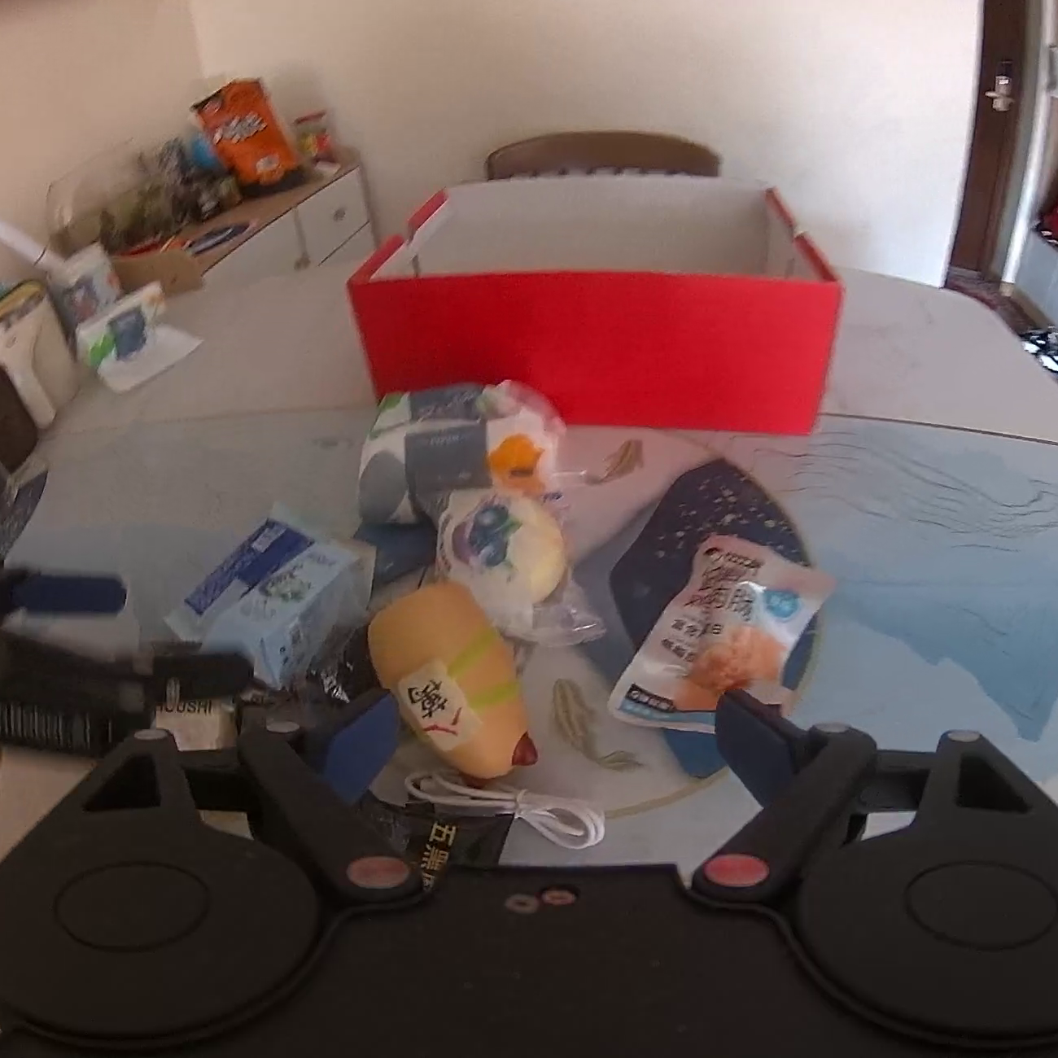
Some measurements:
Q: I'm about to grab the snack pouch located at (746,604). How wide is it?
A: approx. 0.062 m
